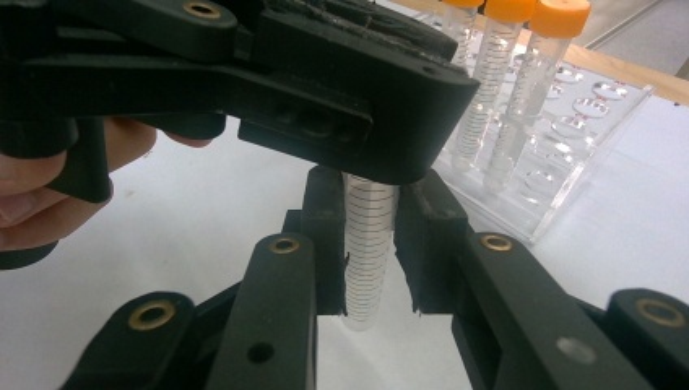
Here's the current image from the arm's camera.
- the surface at 459,259 camera distance: 7.7 cm.
- the surface at 225,187 range from camera: 24.6 cm.
- the surface at 553,130 depth: 17.3 cm.
- the surface at 158,213 distance from the surface at 553,130: 23.7 cm.
- the surface at 158,213 observed depth: 23.1 cm.
- point-to-point distance the surface at 225,187–the surface at 459,259: 20.2 cm.
- the surface at 335,153 depth value: 6.7 cm.
